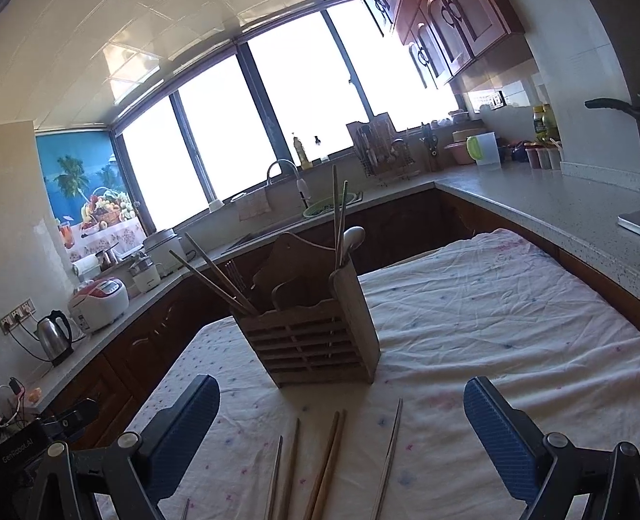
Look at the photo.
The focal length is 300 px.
### Depth to pixel 346,150, please. [centimetres] Roughly is fine.
194 centimeters

### Judging from the image, how far is pixel 346,150 from pixel 369,453 in centimetres? Roughly is fine.
195 centimeters

### how far is it pixel 440,287 to pixel 529,392
[centimetres] Roughly is fine.
27 centimeters

### What's the camera depth reading for pixel 440,287 in centimetres? Roughly is fine.
46 centimeters

### how far is it pixel 139,211 to pixel 150,198
[centimetres] Roughly is fine.
14 centimeters

### At what distance from the camera does pixel 529,392 appear in centimetres? Roughly is fine.
21 centimeters

### Compute the depth of pixel 150,198 in camera coordinates. [centimetres] Roughly is fine.
228 centimeters

### Depth reading at pixel 369,453 in centimetres? Roughly is fine.
23 centimeters

